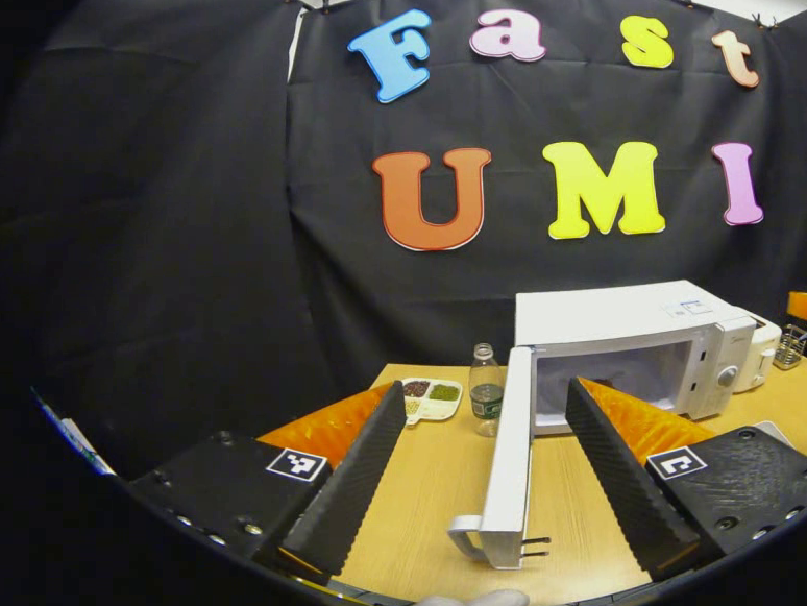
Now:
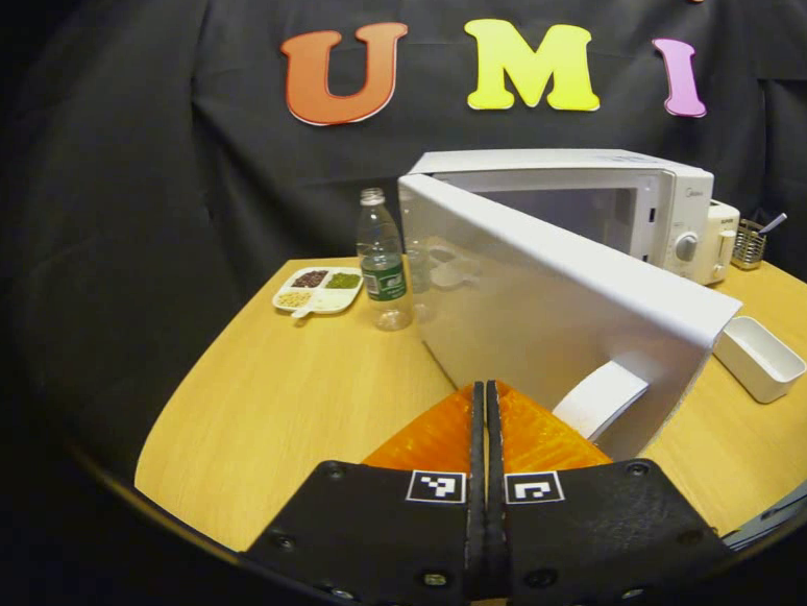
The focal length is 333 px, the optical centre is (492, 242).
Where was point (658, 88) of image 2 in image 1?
[718, 198]
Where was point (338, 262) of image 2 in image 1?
[436, 372]
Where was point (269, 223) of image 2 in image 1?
[368, 330]
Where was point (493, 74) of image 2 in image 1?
[571, 203]
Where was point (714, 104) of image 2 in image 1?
[771, 205]
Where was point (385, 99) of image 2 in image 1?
[475, 229]
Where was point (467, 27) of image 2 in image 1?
[545, 153]
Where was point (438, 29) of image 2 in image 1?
[518, 155]
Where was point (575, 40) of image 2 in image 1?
[642, 158]
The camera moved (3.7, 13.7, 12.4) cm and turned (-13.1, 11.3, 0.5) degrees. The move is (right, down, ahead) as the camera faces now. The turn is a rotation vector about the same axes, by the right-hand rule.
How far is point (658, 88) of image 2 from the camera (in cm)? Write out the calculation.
In image 1: (718, 198)
Lens distortion: too large to triangulate
Estimated depth ≈ 76.5 cm
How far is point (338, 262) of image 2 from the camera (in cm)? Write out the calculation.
In image 1: (436, 372)
Lens distortion: too large to triangulate
Estimated depth ≈ 64.4 cm
